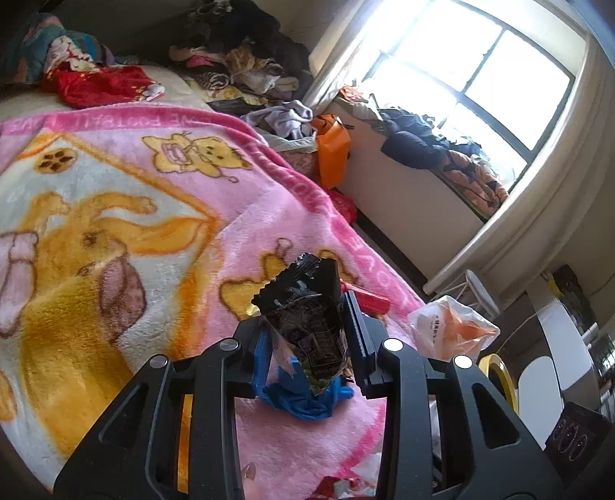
If I'm looking through this camera, how far away is the pink blanket @ [269, 200]?
=> 35.9 cm.
Could you estimate how far the spot at pixel [147, 172] is from the camera?
=> 28.5 cm.
